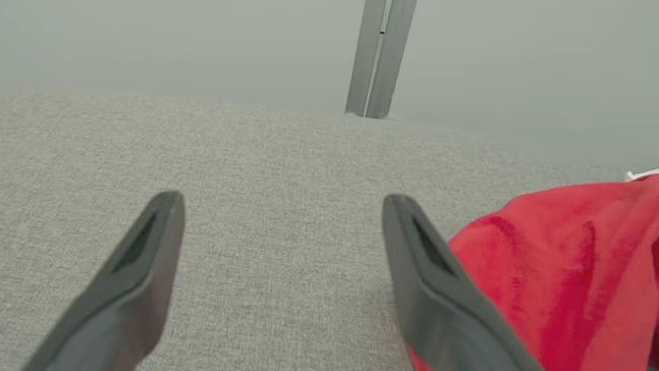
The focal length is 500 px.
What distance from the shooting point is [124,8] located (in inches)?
29.19

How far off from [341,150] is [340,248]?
0.442 ft

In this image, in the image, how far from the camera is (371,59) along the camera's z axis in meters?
0.814

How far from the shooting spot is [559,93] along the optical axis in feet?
2.832

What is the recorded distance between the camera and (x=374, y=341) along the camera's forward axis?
0.255 m

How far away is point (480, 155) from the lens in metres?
0.462

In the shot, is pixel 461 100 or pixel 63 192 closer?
pixel 63 192

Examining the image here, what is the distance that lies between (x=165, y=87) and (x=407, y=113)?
1.358 feet

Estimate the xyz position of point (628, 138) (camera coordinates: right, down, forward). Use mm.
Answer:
(513, -82, 913)

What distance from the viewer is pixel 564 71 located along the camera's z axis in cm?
84.3

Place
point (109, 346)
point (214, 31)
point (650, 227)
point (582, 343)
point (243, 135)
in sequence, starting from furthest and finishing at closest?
point (214, 31), point (243, 135), point (650, 227), point (582, 343), point (109, 346)

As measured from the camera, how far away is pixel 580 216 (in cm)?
30.8

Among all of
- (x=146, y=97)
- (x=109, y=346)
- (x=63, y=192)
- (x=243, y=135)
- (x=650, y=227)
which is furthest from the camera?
(x=146, y=97)

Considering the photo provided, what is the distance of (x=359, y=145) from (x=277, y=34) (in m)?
0.414

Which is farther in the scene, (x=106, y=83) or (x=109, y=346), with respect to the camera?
(x=106, y=83)

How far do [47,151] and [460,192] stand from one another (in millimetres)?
316

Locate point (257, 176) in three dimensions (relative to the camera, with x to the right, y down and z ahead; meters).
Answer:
(-0.054, -0.007, 0.362)

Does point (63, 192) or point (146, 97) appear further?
point (146, 97)

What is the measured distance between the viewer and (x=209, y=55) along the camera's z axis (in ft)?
2.591

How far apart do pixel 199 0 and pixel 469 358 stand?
775mm

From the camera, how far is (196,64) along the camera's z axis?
0.795 m

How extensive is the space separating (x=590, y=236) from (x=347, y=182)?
0.518 ft

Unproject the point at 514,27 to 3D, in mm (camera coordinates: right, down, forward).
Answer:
(284, -246, 802)
